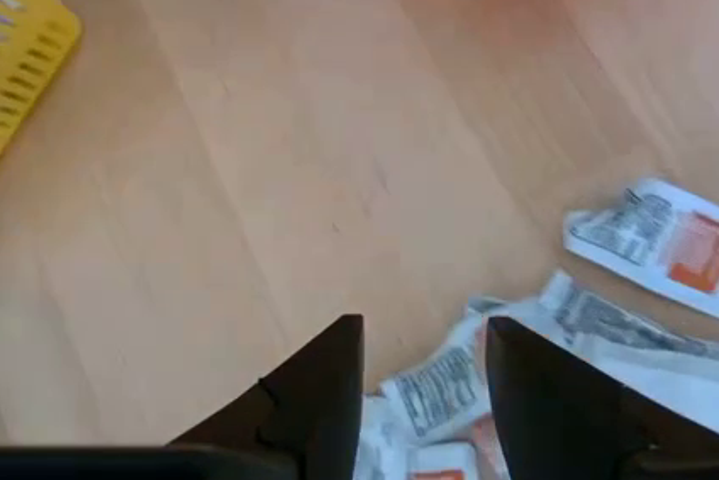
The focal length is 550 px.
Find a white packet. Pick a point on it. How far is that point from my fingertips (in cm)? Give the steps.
Where the fingertips would meet: at (428, 345), depth ≈ 11.0 cm
White packet: at (672, 241), depth ≈ 16.8 cm
Ahead = object depth − fingertip depth = 16.8 − 11.0 = 5.8 cm
Right of the fingertips ≈ 8.0 cm
Down from the fingertips ≈ -2.1 cm
Total distance = √(ahead² + right² + down²) = √(5.8² + 8.0² + (-2.1)²) = 10.1 cm
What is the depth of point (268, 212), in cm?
21.2
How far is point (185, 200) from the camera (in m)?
0.22
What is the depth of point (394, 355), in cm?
19.3
